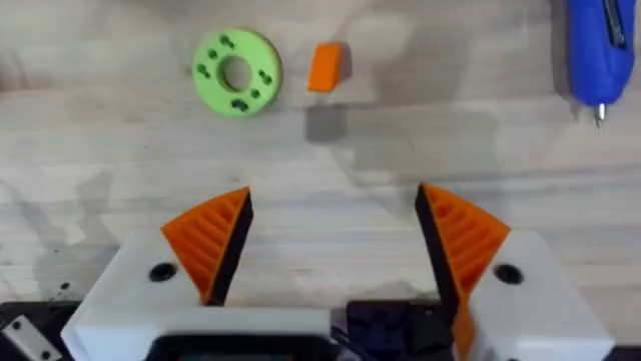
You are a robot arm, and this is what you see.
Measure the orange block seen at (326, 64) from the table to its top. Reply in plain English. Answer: I'd say 92 millimeters.
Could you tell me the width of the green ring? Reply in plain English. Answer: Approximately 92 millimeters.
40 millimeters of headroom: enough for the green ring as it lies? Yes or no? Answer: yes
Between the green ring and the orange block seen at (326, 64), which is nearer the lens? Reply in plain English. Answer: The orange block sits closer.
